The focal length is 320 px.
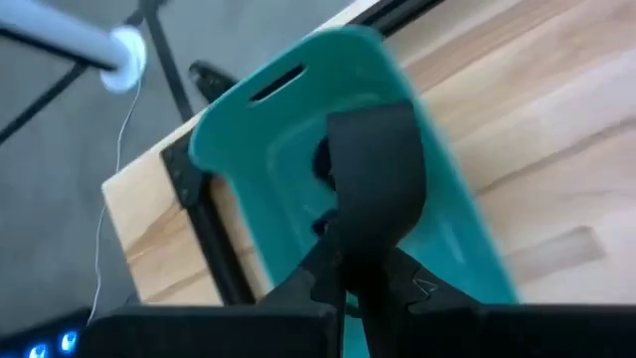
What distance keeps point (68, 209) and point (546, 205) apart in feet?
6.636

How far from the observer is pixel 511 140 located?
0.730 feet

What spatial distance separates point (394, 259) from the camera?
7.8cm

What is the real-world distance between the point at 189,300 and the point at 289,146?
18.4 cm

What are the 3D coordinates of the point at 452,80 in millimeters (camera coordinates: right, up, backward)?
(97, 75, -236)

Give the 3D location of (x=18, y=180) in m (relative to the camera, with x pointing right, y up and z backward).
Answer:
(-1.687, 0.009, -1.776)

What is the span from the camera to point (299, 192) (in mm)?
275

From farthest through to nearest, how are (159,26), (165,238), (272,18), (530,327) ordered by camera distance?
(159,26)
(272,18)
(165,238)
(530,327)

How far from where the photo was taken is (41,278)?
5.585 feet

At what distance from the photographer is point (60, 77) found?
164.9 cm

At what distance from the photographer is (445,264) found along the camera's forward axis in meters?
0.236

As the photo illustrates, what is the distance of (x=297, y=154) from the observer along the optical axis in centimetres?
27.5

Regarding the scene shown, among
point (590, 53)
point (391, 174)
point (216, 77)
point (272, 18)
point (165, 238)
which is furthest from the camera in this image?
point (272, 18)

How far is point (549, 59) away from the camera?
21.5 cm

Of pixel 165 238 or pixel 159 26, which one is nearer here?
pixel 165 238

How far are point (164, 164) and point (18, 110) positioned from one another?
215.9 cm

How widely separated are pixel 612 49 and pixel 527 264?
148 millimetres

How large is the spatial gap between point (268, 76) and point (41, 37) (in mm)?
1512

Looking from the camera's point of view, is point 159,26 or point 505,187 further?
point 159,26

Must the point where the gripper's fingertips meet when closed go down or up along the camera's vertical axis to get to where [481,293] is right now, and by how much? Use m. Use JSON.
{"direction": "down", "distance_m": 0.058}

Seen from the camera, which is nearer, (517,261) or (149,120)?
(517,261)

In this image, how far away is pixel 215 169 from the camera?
0.764 ft

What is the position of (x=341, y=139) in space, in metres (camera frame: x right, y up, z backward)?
(0.004, 0.009, -0.067)

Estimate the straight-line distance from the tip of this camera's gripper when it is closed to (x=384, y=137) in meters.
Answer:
0.052

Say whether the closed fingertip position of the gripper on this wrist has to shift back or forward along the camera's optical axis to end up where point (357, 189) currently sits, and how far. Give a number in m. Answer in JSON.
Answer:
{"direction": "back", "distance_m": 0.043}

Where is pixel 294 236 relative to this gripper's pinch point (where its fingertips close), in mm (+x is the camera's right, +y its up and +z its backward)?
(-32, -26, -161)

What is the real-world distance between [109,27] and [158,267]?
5.596 ft
